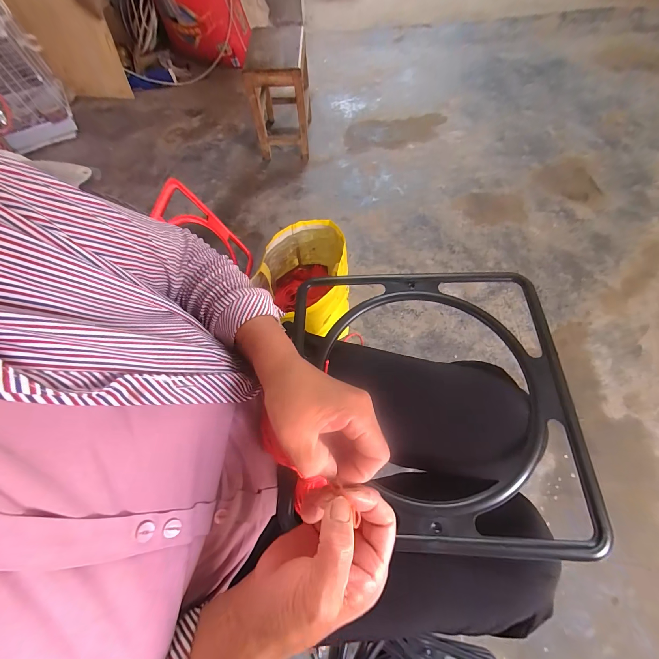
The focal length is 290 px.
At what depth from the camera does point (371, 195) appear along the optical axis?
3.478 feet

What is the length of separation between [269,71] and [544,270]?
107.8 cm

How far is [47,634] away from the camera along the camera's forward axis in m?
0.163

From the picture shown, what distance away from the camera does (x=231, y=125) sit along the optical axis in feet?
4.180

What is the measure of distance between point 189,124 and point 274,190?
2.155ft

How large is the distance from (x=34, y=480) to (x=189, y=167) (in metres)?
1.326

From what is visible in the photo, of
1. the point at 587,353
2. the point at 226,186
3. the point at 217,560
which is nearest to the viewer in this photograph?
the point at 217,560

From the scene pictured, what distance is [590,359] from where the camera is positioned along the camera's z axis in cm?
79.1

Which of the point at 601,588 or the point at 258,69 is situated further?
the point at 258,69

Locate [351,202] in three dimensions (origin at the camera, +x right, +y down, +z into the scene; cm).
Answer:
(7.9, -46.8, 106.2)

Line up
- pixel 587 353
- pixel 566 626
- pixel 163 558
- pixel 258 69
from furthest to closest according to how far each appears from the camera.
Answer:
pixel 258 69 > pixel 587 353 > pixel 566 626 > pixel 163 558

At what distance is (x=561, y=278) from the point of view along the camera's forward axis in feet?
2.909

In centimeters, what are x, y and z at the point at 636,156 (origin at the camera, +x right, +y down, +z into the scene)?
(114.7, -64.7, 107.9)

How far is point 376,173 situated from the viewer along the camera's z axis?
1.104 metres

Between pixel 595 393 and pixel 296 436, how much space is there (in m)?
0.913

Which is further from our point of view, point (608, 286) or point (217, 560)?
point (608, 286)

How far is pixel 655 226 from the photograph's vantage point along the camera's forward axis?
3.153ft

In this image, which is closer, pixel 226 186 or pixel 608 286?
pixel 608 286

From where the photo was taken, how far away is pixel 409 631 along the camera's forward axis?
28.3cm

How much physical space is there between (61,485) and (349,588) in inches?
7.68

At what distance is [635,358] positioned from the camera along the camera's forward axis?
0.779m

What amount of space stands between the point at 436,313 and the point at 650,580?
729mm

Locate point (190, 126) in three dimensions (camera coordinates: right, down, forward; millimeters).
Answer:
(-647, -942, 1340)
